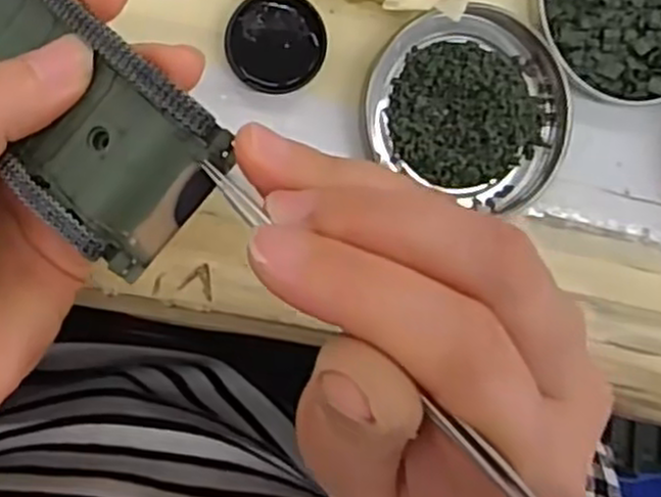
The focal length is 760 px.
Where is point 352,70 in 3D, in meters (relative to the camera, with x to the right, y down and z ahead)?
(0.008, -0.066, 0.281)

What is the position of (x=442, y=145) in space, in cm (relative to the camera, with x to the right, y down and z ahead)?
(3.9, -3.9, 29.1)

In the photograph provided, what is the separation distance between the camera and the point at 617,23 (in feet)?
1.01

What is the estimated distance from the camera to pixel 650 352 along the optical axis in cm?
33.9

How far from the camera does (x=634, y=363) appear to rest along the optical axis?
340 millimetres

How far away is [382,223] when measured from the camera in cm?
16.0

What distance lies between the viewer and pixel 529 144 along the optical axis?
312 mm

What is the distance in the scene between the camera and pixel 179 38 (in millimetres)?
255

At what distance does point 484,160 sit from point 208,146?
5.84 inches

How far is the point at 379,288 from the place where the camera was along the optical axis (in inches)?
5.99

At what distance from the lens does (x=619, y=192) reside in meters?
0.33

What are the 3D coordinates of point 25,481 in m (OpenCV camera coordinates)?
(-0.103, 0.077, 0.258)

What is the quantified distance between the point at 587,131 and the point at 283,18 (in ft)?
0.42

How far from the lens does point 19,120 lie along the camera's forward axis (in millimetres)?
164
